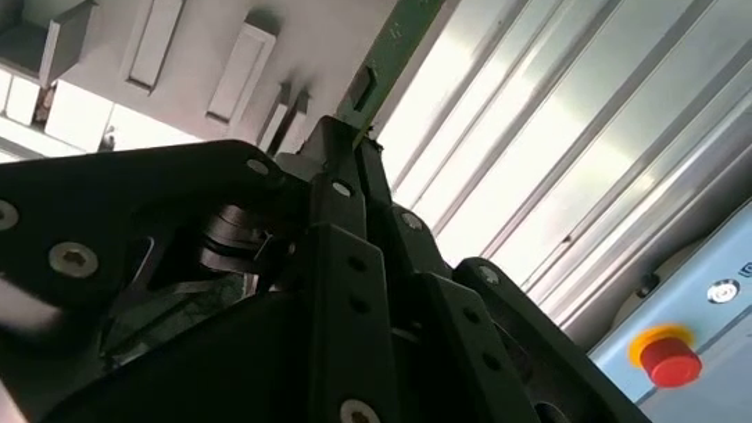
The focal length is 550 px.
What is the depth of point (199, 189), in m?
0.098
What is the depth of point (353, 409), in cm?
6.4
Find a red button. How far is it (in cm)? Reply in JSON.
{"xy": [670, 362], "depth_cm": 31.2}
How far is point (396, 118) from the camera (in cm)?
30.4
